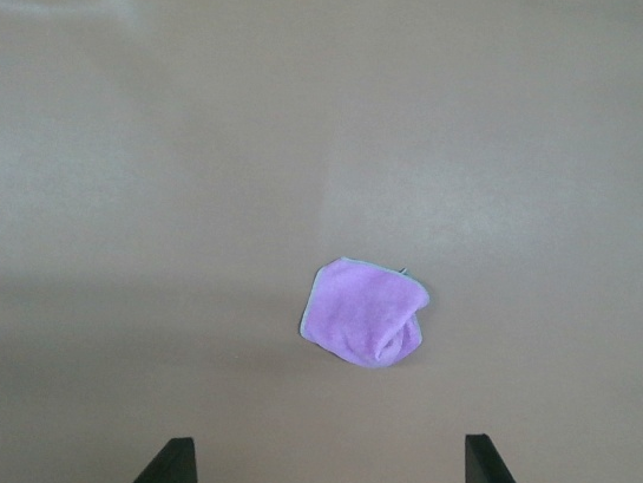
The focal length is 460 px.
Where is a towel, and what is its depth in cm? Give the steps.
Location: (363, 305)
Edge pixels: (309, 298), (419, 329)
Span in the image = sqrt((419 - 309)**2 + (329 - 298)**2) = 114 px
Real span ~ 15.9 cm
Depth = focal length * real span / span in the image = 460 * 15.9 / 114 = 64.2 cm
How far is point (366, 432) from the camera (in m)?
0.657
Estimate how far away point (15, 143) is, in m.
0.622
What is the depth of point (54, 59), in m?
0.615
